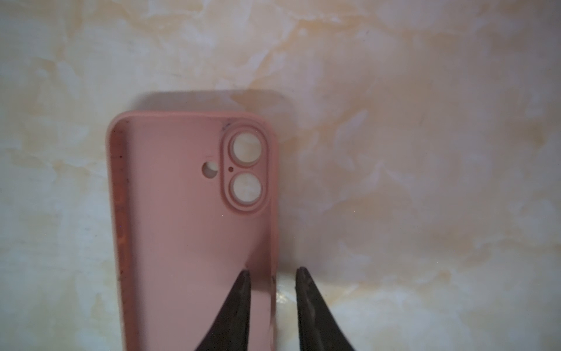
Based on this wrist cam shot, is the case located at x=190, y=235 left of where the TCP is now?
Yes

